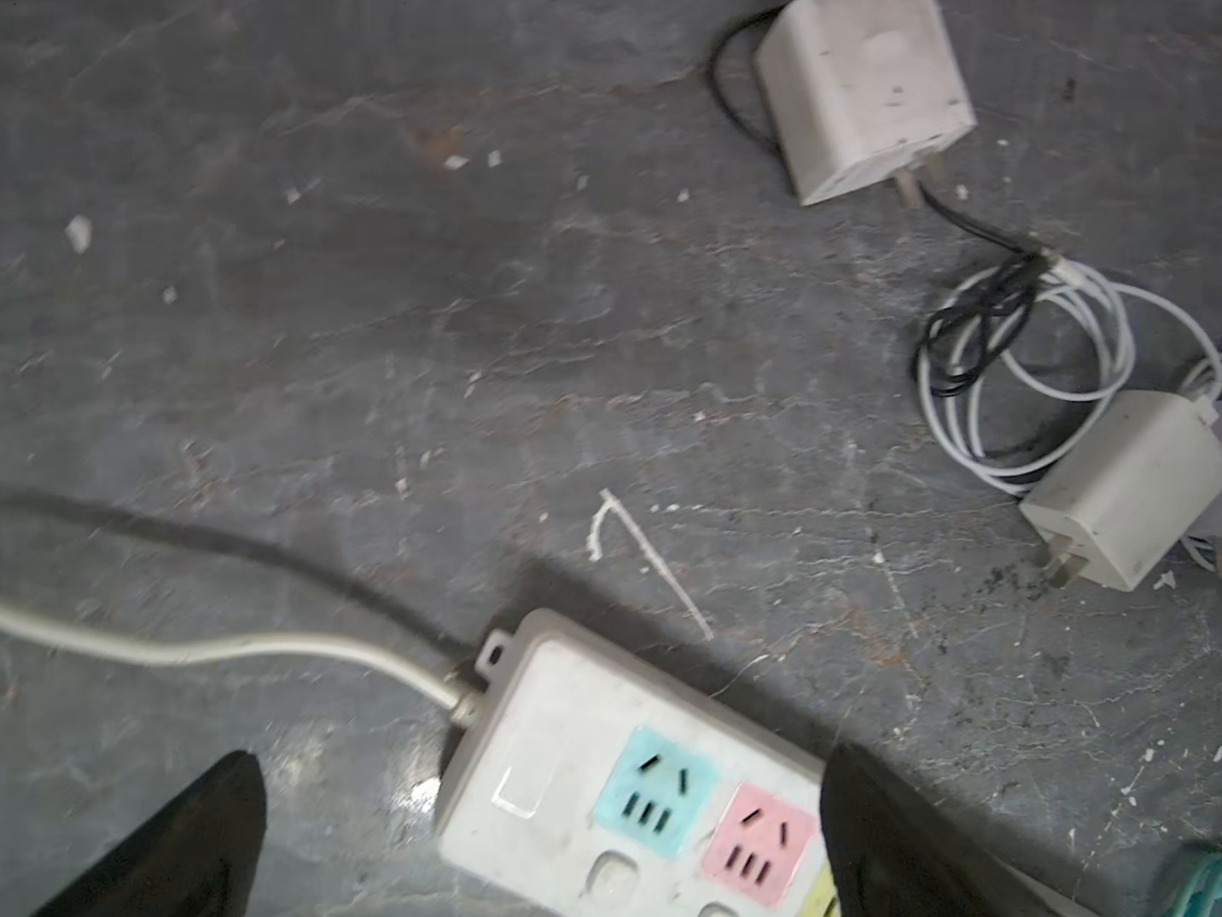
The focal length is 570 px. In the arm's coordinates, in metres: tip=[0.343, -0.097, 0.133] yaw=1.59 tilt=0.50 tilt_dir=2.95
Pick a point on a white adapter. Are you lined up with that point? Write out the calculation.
White adapter: pixel (856, 62)
Spot straight below the gripper: (503, 611)
Gap right in the picture ≈ 0.118 m
Gap up in the picture ≈ 0.179 m
Picture right, in the arm's axes = (cos(yaw), sin(yaw)) = (cos(1.59), sin(1.59)) = (-0.019, 1.000)
Picture up, in the arm's axes = (-sin(yaw), cos(yaw)) = (-1.000, -0.019)
Move = gap right * picture right + gap up * picture up = 0.118 * (-0.019, 1.000) + 0.179 * (-1.000, -0.019) = (-0.181, 0.115) m
Goal = tip + move = (0.343, -0.097) + (-0.181, 0.115) = (0.162, 0.018) m
Length of the move = sqrt((-0.181)^2 + 0.115^2) = 0.214 m
Lined up (within 0.02 m)? 0.214 >= 0.02, so no
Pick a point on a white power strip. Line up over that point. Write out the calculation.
White power strip: pixel (628, 805)
Spot straight below the gripper: (503, 611)
Gap right in the picture ≈ 0.041 m
Gap up in the picture ≈ -0.057 m
Picture right, in the arm's axes = (cos(yaw), sin(yaw)) = (cos(1.59), sin(1.59)) = (-0.019, 1.000)
Picture up, in the arm's axes = (-sin(yaw), cos(yaw)) = (-1.000, -0.019)
Move = gap right * picture right + gap up * picture up = 0.041 * (-0.019, 1.000) + (-0.057) * (-1.000, -0.019) = (0.056, 0.042) m
Goal = tip + move = (0.343, -0.097) + (0.056, 0.042) = (0.399, -0.055) m
Length of the move = sqrt(0.056^2 + 0.042^2) = 0.070 m
Already lined up (within 0.02 m)? 0.070 >= 0.02, so no
